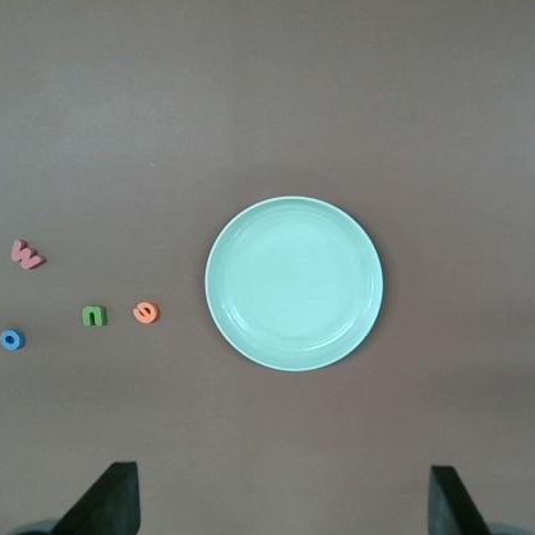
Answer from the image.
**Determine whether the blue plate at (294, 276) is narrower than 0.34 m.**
Yes.

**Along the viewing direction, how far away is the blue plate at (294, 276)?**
Roughly 0.57 m.

